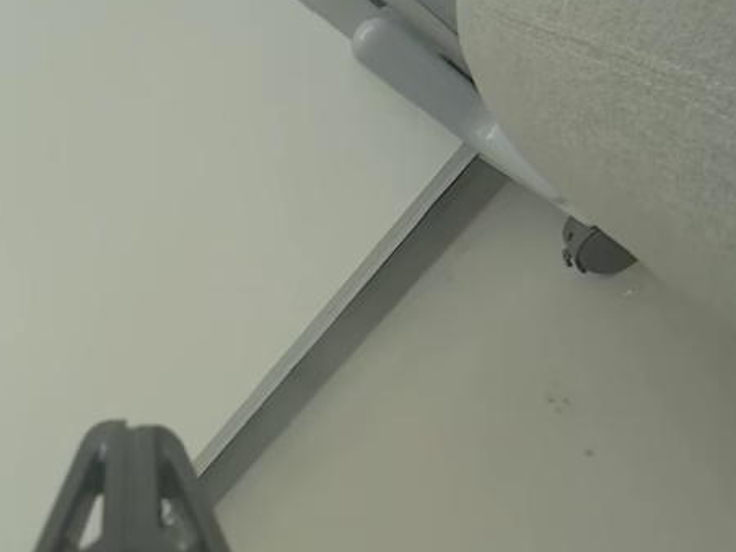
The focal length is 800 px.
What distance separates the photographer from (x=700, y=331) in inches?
25.88

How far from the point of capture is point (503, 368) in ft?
2.526

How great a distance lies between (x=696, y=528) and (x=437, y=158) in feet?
1.362

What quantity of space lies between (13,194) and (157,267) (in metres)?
0.163

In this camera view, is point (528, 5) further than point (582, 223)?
No

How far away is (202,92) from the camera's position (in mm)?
746

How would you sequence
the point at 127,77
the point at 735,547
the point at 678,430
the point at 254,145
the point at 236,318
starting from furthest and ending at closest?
the point at 236,318
the point at 254,145
the point at 127,77
the point at 678,430
the point at 735,547

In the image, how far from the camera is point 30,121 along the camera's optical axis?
699mm

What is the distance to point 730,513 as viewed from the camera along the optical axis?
1.880 feet

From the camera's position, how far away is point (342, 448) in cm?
86.5

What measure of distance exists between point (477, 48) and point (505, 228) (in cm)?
40.9

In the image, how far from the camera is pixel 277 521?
87.8cm

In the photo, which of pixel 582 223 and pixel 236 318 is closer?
pixel 582 223

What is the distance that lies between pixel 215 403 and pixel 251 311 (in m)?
0.120

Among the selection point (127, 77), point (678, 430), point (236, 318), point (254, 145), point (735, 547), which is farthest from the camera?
point (236, 318)

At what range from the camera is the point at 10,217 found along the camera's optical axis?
2.389 ft

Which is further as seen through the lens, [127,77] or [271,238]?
[271,238]

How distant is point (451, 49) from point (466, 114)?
0.203 feet

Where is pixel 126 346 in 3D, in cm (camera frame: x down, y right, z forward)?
(7.2, -25.1, 83.0)

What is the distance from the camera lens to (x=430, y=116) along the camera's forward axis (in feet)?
2.731

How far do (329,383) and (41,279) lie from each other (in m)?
0.352

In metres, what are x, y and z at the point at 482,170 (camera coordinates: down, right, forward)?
(-0.105, 0.108, 0.916)

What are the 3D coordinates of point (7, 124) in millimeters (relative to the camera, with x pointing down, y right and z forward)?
(-144, -320, 693)
